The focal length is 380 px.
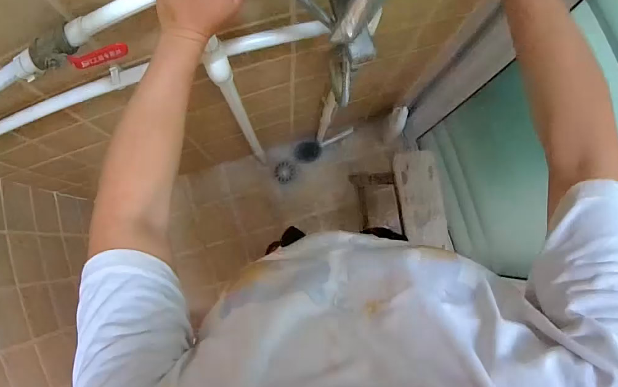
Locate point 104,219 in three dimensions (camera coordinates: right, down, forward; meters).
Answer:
(-0.181, 0.029, 0.301)

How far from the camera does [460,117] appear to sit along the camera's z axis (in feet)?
3.25

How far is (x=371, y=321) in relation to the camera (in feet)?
0.87

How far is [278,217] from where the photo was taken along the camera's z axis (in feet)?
4.61

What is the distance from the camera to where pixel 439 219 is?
1.01 meters

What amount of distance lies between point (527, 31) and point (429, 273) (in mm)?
222

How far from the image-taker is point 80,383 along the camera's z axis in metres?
0.21

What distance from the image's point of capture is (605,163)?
247 mm

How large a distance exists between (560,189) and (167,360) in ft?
1.14

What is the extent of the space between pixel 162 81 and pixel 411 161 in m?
0.79

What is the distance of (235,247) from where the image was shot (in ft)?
4.52

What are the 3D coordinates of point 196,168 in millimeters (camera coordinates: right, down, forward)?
(-408, -84, 1326)

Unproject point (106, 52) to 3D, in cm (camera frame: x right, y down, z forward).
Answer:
(-22.6, -14.9, 35.3)

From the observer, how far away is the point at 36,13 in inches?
13.33

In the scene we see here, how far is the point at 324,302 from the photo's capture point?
288mm
